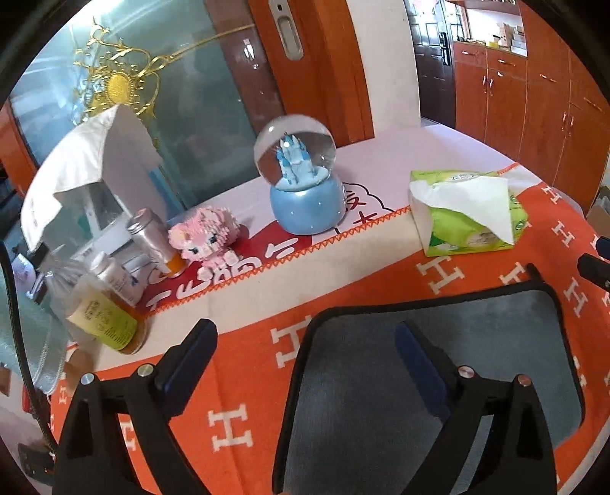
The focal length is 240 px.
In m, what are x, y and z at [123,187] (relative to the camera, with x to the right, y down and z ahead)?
(-0.295, -0.117, 0.289)

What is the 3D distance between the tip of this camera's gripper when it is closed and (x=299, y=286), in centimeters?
13.5

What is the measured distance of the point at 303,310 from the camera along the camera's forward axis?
0.244 metres

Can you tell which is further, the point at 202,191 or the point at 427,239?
the point at 202,191

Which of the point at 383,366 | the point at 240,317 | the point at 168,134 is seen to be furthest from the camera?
the point at 168,134

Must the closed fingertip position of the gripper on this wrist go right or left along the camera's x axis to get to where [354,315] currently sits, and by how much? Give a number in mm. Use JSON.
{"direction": "right", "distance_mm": 48}

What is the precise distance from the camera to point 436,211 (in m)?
0.200

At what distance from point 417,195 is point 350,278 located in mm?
115

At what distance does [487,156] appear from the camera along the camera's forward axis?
1.144 feet

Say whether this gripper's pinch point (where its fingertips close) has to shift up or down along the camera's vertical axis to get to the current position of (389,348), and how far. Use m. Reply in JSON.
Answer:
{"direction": "down", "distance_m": 0.045}

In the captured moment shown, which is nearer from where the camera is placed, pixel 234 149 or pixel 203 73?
pixel 203 73

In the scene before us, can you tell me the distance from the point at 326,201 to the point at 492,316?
228mm

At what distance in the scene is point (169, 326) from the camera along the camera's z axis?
272 mm

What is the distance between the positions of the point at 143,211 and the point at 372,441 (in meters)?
0.378

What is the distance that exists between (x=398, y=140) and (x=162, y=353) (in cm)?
59.7

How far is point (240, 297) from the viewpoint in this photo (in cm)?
27.5

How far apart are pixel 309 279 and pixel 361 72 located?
451mm

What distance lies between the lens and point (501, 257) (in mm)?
211

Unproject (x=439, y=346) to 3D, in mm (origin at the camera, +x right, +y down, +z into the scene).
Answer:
(121, 78, 172)

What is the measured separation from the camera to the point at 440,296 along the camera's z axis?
21.1 cm

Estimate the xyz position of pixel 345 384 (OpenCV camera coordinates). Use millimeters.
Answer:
(36, 106, 174)

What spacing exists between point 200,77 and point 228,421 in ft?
1.835

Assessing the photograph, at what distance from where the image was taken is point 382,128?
1.594ft

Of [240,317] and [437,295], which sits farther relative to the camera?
[240,317]

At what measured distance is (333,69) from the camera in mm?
365

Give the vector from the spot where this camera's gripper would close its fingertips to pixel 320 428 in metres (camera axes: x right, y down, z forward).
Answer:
(0.014, 0.102, 0.021)

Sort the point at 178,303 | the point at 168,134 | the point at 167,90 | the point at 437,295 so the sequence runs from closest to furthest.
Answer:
the point at 437,295 < the point at 178,303 < the point at 167,90 < the point at 168,134
